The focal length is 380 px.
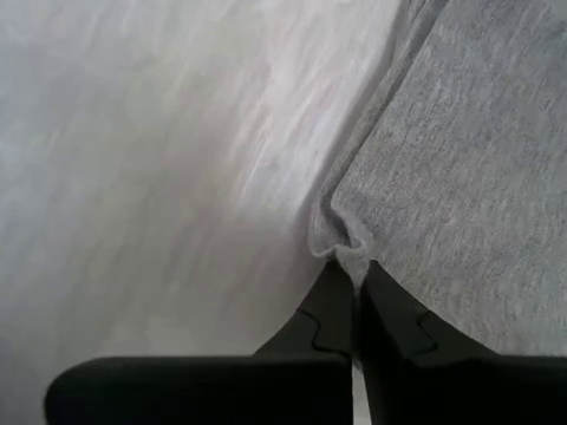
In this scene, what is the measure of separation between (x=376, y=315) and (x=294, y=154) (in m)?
0.056

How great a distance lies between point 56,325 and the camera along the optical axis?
10.5 cm

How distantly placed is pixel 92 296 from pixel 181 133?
0.164ft

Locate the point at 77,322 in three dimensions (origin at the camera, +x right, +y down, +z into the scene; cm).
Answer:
(-5.5, 3.0, 10.6)

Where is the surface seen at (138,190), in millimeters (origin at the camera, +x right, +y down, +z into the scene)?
(-39, -6, 108)

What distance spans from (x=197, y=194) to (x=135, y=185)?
0.017m

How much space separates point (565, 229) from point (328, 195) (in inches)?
3.39

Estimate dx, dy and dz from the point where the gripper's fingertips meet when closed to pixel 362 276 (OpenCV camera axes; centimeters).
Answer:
(0.0, -0.3, -1.6)

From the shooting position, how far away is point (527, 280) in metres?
0.126

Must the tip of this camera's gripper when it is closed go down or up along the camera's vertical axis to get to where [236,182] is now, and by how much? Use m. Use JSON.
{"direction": "up", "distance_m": 0.028}

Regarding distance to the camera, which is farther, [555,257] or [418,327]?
[555,257]

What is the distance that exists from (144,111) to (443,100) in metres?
0.090

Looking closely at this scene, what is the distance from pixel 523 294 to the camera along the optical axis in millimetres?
126

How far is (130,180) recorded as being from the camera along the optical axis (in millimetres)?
107

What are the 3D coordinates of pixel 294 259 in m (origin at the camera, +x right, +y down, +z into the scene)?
(0.004, 0.014, 0.113)

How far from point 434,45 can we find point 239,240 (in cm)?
8.6

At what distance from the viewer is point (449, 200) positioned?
0.122 meters

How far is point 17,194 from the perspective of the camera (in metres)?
0.104

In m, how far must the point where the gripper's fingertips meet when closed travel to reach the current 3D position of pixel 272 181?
0.036

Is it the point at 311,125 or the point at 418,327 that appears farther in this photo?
the point at 311,125

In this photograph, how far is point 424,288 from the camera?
12.2cm

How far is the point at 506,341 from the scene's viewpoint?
0.125 metres

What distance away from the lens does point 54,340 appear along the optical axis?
105mm

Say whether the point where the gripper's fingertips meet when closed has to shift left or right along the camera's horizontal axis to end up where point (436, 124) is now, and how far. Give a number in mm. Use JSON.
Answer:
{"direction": "right", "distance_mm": 30}

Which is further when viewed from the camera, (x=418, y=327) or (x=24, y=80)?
(x=24, y=80)
